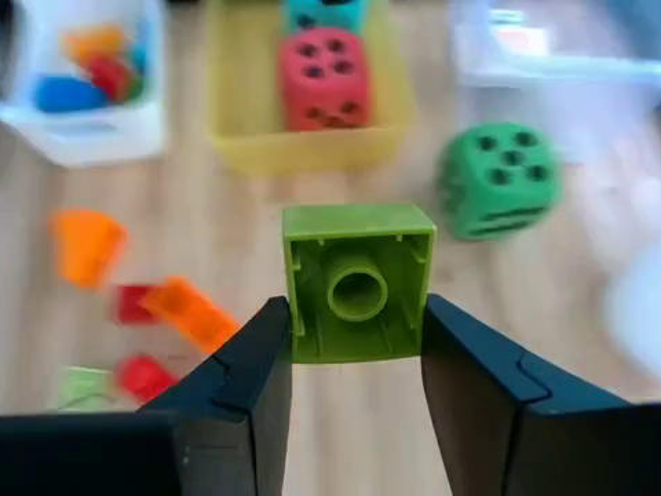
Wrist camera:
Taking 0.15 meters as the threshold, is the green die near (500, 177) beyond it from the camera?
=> yes
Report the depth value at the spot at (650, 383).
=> Roughly 0.379 meters from the viewpoint.
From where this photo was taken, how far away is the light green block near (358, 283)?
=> That's 0.111 meters.
